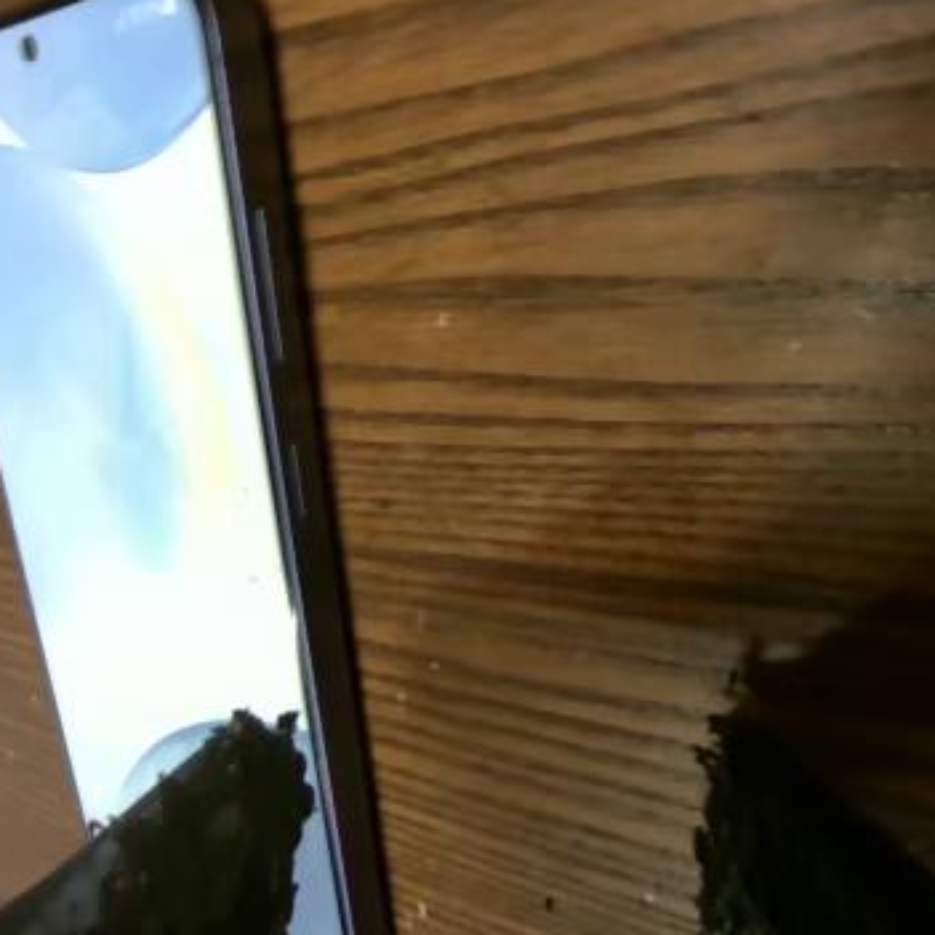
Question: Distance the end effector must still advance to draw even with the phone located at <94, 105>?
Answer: 5 cm.

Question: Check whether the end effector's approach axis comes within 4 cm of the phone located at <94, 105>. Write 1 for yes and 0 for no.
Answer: 0

